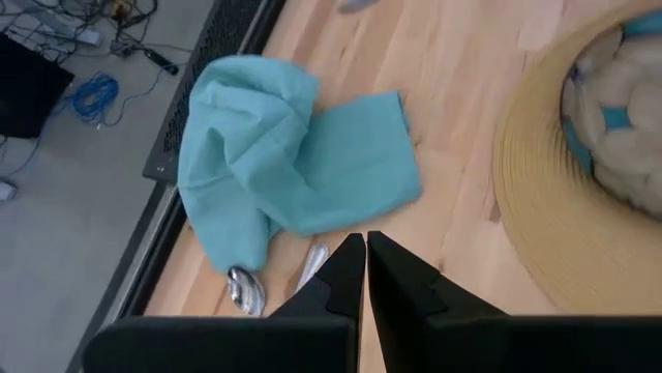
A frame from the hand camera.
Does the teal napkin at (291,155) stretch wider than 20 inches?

no

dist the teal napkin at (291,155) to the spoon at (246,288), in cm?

roughly 15.4 centimeters

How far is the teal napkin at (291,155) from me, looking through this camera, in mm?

roughly 365 millimeters

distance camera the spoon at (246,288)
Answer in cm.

roughly 36.9 centimeters

